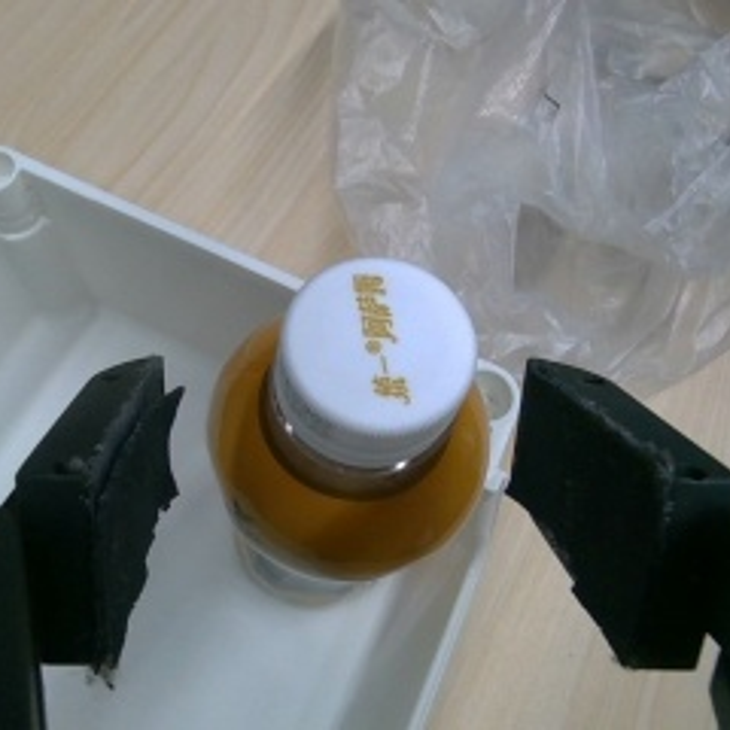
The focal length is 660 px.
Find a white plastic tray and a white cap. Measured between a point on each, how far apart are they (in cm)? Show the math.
White plastic tray: at (38, 281), depth ≈ 26.1 cm
White cap: at (372, 372), depth ≈ 9.5 cm
Gap in the image plane ≈ 11.6 cm
Depth gap = 26.1 − 9.5 = 16.6 cm
Straight-line distance = √(gap in the image plane² + depth gap²) = √(11.6² + 16.6²) = 20.3 cm
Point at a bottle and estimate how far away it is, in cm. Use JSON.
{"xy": [345, 406], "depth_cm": 9.3}
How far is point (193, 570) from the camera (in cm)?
24.5
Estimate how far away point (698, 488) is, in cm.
6.9
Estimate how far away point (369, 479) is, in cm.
11.0
